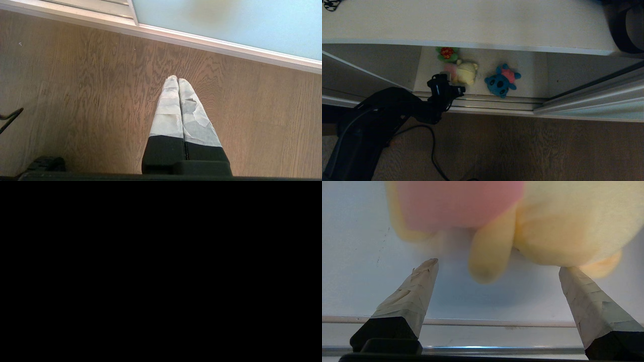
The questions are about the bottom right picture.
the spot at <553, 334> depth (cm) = 17.2
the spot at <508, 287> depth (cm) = 17.1
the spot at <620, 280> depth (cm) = 17.8
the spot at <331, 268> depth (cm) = 14.2
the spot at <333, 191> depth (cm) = 14.0
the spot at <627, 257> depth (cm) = 17.6
